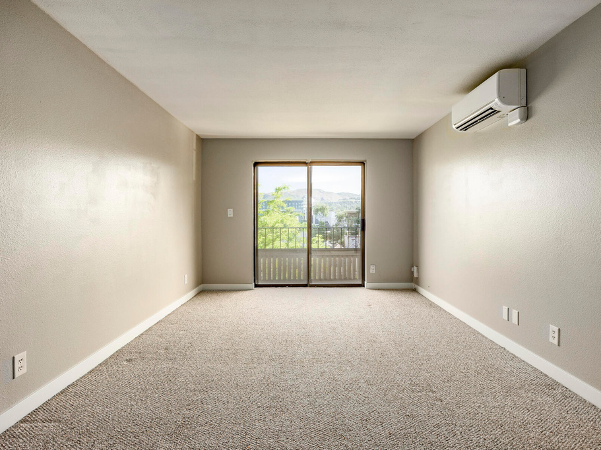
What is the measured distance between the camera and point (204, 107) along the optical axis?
11.7ft

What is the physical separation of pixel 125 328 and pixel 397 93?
3.20 m

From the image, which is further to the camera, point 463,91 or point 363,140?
point 363,140

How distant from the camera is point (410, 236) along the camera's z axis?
204 inches

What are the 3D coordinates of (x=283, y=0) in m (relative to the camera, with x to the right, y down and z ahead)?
(-0.09, -1.20, 1.82)

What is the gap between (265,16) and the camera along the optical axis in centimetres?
197

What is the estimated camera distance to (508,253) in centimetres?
274

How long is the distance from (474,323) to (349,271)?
2.23 metres

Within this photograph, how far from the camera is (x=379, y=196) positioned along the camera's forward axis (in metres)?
5.15

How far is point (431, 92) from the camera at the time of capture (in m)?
3.19

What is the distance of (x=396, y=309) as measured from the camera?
13.1ft

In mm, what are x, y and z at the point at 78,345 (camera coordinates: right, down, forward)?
(-1478, 802, 2277)

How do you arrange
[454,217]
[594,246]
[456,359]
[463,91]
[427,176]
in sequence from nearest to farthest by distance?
[594,246] → [456,359] → [463,91] → [454,217] → [427,176]

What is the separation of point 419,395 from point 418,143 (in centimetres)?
375

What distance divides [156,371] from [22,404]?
0.72 meters

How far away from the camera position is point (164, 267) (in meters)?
3.71

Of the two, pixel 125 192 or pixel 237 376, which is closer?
pixel 237 376

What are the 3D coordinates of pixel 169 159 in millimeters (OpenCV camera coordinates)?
(-1474, -742, 3845)

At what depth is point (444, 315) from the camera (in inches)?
147

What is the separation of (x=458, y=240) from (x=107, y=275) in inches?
132

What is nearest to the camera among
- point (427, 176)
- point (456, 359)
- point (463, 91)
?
point (456, 359)

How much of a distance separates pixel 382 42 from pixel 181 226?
3.09 metres

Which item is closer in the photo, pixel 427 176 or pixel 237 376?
pixel 237 376
